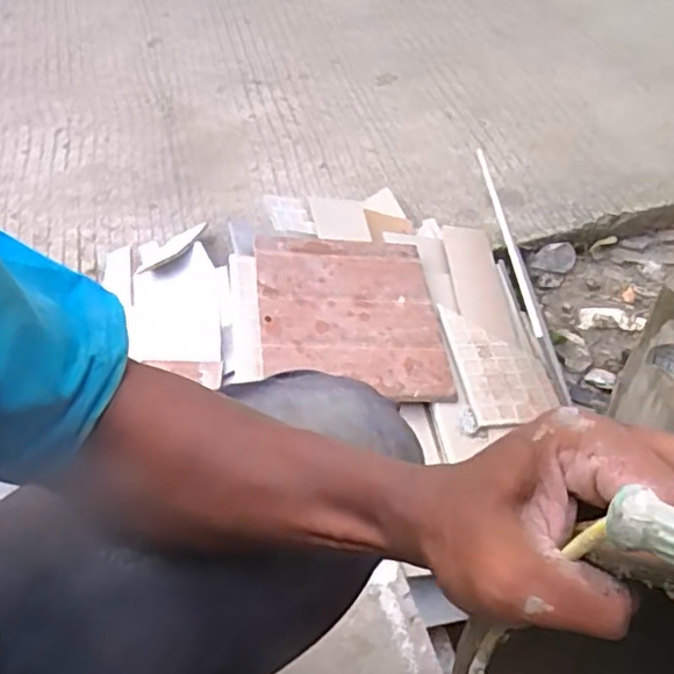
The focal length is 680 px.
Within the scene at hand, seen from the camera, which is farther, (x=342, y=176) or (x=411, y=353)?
(x=342, y=176)

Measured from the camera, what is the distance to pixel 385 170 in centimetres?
128.8

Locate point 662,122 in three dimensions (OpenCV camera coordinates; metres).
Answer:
(0.651, -0.429, 1.333)

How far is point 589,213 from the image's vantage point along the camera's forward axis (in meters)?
1.17

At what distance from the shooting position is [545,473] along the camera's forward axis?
0.23 meters

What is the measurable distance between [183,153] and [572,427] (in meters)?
1.25

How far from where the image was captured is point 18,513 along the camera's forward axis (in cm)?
41.6

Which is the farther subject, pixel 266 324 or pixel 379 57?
pixel 379 57

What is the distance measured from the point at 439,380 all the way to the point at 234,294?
29.9 centimetres

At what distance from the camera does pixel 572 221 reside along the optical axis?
115.7 cm

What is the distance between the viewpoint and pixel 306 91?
4.742 ft

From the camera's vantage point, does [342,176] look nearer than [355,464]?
No

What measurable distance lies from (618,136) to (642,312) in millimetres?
463

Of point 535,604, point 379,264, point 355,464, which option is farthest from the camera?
point 379,264

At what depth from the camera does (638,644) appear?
440mm

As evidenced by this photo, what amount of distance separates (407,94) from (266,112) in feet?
1.00

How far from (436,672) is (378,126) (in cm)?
103.6

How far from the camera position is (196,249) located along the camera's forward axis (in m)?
1.00

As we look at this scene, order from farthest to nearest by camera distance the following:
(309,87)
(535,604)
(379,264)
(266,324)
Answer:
(309,87), (379,264), (266,324), (535,604)

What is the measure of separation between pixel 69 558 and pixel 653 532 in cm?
31.6

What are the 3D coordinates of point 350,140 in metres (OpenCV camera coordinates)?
(0.027, -0.393, 1.344)

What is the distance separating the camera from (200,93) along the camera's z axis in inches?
57.45

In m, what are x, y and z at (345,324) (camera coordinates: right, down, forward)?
(0.012, -0.017, 0.904)
